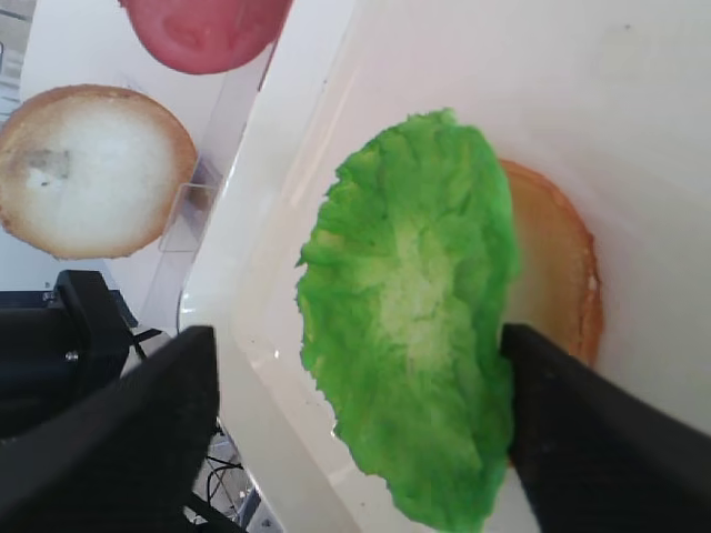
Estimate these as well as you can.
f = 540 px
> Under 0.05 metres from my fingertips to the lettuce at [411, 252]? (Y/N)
Y
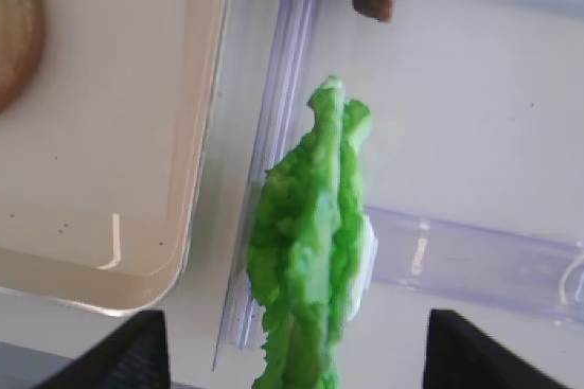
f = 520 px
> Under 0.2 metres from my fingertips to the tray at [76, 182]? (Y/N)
Y
